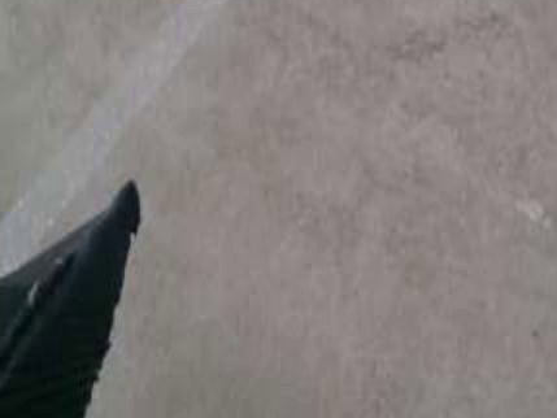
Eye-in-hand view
Operator: Quick one: depth of the spot at pixel (442, 397)? Measure in centimeters.
Robot: 41.9cm
Operator: Depth estimate for the spot at pixel (4, 225), please. Measure in centimeters.
Robot: 57.1cm
Operator: Who's closer to the camera, the spot at pixel (366, 90) or the spot at pixel (179, 24)?
Robot: the spot at pixel (366, 90)
